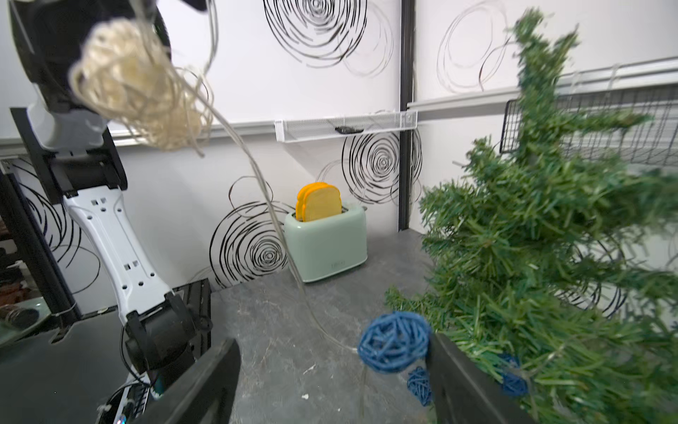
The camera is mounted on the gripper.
(1) Can you confirm the blue ball seen at (385,355) lies to the right of the end effector? (yes/no)
Solution: yes
